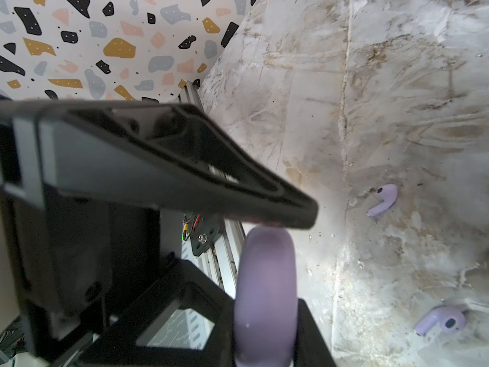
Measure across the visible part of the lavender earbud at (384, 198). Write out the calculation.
True size ~ 2.7 cm
Opposite edges: (377, 214), (391, 184)
Size in pixels = sqrt((391 - 377)**2 + (214 - 184)**2) = 33 px
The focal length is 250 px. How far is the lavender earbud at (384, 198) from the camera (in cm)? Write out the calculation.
Distance from the camera = focal length * true size / size in pixels = 250 * 2.7 / 33 = 20.5 cm
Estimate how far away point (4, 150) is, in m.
0.077
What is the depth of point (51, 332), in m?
0.101
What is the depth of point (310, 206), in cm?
8.5
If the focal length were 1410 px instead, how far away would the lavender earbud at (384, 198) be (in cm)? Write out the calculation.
Distance from the camera = focal length * true size / size in pixels = 1410 * 2.7 / 33 = 115.4 cm
